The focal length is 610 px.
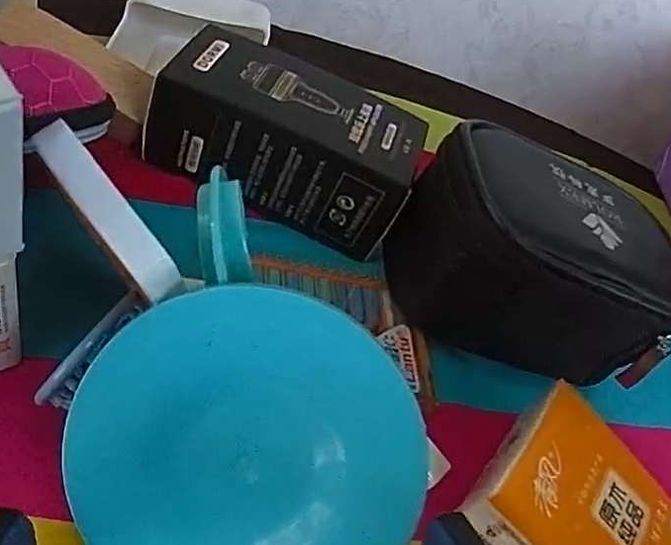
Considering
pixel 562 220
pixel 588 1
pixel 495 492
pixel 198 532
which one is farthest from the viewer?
pixel 588 1

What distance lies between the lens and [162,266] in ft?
0.34

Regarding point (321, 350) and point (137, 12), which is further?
point (137, 12)

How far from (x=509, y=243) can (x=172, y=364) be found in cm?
8.9

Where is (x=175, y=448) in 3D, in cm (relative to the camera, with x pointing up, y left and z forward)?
(-3.1, 2.8, 10.1)

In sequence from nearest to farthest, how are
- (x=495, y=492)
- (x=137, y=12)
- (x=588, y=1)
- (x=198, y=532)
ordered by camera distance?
1. (x=198, y=532)
2. (x=495, y=492)
3. (x=137, y=12)
4. (x=588, y=1)

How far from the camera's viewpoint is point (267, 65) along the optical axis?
0.611ft

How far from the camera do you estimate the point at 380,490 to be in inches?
4.11

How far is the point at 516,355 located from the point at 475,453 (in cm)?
3.3

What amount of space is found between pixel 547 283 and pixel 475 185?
3.1 cm

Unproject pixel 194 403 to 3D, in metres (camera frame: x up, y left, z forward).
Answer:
(-0.023, 0.024, 0.102)

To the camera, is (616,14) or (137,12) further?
(616,14)

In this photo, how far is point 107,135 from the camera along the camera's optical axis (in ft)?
0.65

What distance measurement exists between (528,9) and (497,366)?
0.776ft

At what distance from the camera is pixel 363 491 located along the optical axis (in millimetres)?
104

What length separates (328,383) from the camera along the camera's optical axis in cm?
10.6

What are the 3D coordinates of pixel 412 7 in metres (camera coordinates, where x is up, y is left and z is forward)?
(0.151, -0.048, 0.325)

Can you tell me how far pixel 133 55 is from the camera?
8.93 inches

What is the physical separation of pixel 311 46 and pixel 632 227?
186mm

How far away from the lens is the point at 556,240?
0.511ft

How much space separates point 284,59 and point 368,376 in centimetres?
12.4

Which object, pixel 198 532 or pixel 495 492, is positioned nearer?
pixel 198 532

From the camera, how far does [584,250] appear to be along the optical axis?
0.16 meters
